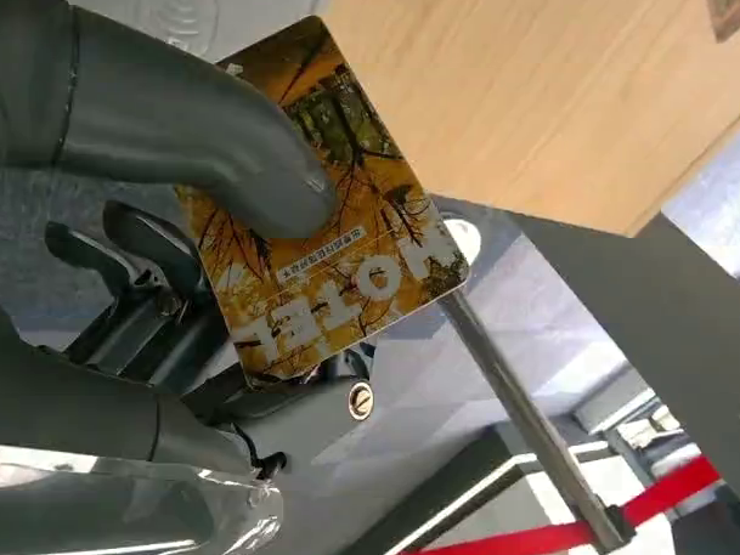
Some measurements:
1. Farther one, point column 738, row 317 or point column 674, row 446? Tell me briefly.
Point column 674, row 446, it's more distant.
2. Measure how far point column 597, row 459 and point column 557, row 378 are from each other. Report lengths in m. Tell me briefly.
About 0.88 m apart.
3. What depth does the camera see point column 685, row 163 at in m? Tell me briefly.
Point column 685, row 163 sits about 0.41 m away.
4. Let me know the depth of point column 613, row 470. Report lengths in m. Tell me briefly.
It's 3.40 m away.
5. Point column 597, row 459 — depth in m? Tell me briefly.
It's roughly 3.38 m from the lens.
